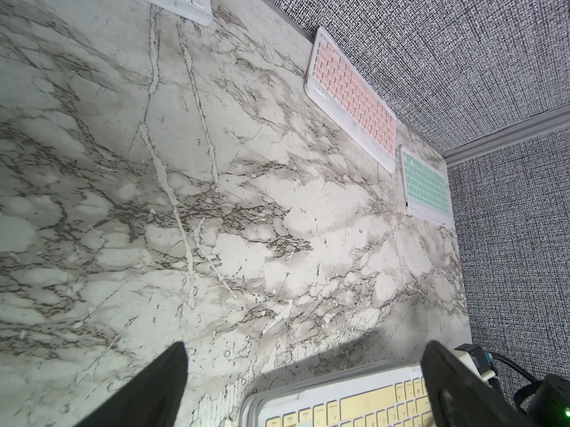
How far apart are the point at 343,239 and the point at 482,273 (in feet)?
1.828

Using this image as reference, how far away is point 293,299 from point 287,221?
85 millimetres

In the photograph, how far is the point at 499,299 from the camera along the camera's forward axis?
0.589 metres

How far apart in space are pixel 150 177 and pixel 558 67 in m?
0.765

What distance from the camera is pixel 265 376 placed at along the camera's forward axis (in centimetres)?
23.6

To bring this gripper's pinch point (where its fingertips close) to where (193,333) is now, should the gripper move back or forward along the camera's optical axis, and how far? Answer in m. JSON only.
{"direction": "forward", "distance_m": 0.112}

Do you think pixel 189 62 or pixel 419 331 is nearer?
pixel 189 62

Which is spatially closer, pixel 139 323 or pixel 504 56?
pixel 139 323

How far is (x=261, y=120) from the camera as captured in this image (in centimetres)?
29.9

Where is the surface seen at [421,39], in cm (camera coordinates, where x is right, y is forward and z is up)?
(25.5, 43.2, 30.3)

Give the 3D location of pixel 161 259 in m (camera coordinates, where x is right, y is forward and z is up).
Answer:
(-0.100, 0.204, -0.036)

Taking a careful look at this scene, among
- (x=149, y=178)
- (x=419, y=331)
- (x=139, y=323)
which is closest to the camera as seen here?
(x=139, y=323)

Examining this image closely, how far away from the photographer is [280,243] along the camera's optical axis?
277 mm

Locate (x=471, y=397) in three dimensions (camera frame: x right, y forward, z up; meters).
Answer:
(0.051, 0.061, -0.047)

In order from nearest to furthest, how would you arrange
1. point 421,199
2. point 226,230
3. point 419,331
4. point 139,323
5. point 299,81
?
point 139,323 → point 226,230 → point 299,81 → point 419,331 → point 421,199

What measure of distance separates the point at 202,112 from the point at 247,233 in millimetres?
125

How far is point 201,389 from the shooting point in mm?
201

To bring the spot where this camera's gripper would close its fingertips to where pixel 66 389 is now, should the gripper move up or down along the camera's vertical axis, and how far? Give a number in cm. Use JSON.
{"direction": "down", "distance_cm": 5.1}

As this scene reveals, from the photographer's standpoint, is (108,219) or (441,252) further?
(441,252)

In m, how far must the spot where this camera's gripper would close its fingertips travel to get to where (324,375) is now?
0.227

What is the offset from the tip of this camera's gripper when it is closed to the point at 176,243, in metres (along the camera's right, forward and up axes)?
(-0.100, 0.118, 0.028)

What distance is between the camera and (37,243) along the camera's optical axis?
0.164 m

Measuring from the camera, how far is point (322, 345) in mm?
285

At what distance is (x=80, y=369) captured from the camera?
0.163m

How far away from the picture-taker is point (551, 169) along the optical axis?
1.832 ft

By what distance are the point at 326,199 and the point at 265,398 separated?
230mm

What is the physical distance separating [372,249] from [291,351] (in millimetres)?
205
